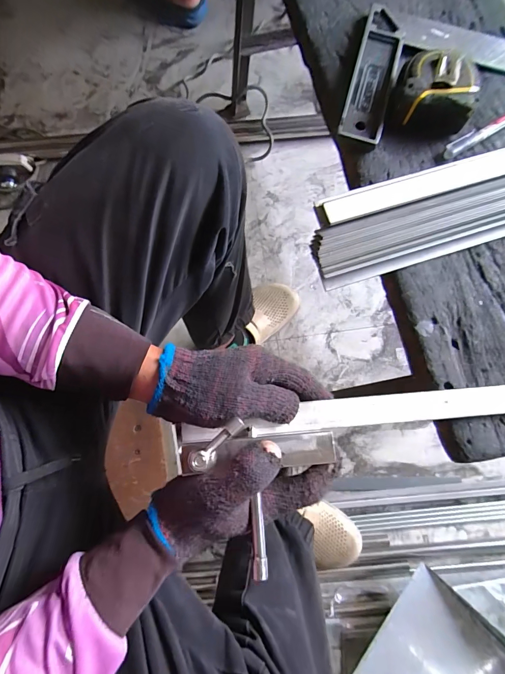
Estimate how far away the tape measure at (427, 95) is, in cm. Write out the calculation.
Edge pixels: (389, 98), (477, 98)
Physical size ≈ 9.3 cm
Apparent size = 477 - 389 = 88 px
Focal length ≈ 340 px
Depth = focal length · physical size / apparent size = 340 · 9.3 / 88 = 35.9 cm
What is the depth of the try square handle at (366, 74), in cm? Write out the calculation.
Edge pixels: (390, 12), (356, 141)
Physical size ≈ 14.8 cm
Apparent size = √((390 - 356)² + (141 - 12)²) = 133 px
Depth = focal length · physical size / apparent size = 340 · 14.8 / 133 = 37.8 cm
